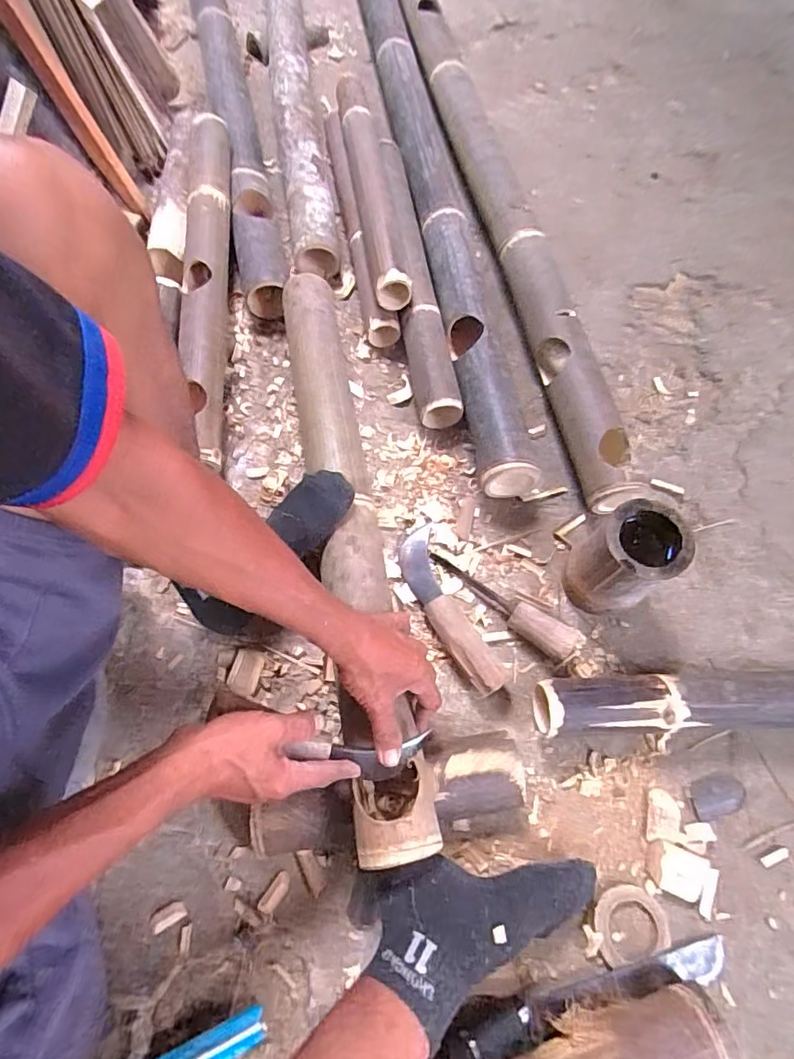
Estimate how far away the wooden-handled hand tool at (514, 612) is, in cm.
64.5
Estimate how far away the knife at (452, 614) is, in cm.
64.5
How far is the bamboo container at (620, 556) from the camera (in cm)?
63.1
